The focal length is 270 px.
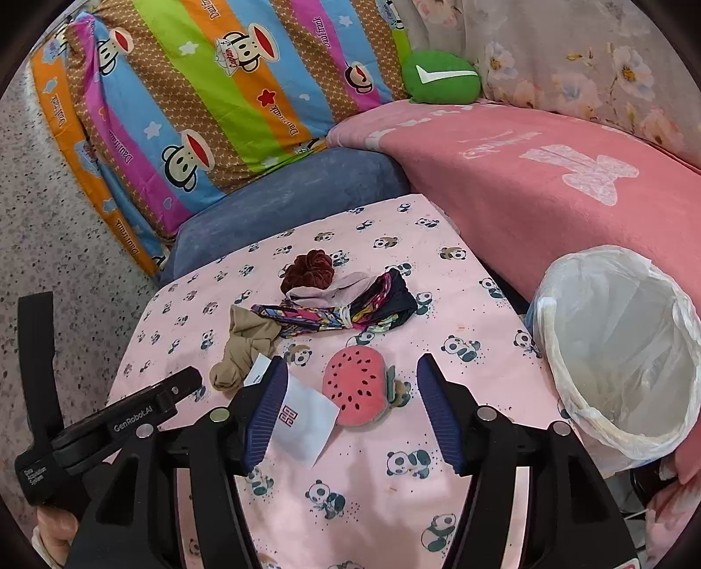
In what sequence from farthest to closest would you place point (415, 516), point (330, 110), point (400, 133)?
1. point (330, 110)
2. point (400, 133)
3. point (415, 516)

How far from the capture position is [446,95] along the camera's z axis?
88.7 cm

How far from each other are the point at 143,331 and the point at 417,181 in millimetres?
756

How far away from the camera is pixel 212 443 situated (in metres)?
0.06

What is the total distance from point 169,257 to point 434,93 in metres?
1.29

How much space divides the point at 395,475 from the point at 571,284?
0.951 ft

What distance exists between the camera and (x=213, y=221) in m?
0.73

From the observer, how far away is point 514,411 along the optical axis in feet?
0.59

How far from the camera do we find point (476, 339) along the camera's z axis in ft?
0.79

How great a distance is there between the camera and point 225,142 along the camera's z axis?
0.78 metres

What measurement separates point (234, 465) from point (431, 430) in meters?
0.18

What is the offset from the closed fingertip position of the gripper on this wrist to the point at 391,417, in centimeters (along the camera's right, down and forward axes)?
(3.3, 6.9, 8.4)

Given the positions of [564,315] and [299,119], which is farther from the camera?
[299,119]

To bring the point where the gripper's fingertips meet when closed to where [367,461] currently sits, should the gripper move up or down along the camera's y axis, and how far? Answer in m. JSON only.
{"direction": "down", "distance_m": 0.100}

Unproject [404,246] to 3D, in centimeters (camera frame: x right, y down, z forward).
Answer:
(7.3, -6.7, 37.4)

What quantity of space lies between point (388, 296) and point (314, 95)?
3.152 feet

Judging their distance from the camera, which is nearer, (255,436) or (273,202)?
(255,436)

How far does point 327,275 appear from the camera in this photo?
0.35 m

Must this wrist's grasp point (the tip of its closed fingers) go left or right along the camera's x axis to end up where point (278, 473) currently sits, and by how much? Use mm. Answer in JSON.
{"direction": "left", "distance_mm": 67}

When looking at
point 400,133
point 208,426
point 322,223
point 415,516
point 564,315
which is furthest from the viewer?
point 400,133

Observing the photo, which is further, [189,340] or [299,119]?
[299,119]

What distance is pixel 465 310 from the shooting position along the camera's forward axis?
0.27 metres

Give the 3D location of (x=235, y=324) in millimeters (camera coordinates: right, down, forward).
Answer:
(-133, 33, 287)

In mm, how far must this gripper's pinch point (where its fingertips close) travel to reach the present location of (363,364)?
94

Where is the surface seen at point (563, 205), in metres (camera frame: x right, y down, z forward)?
(0.314, -0.134, 0.299)

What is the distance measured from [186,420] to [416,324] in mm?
299

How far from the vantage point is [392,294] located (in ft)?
0.87
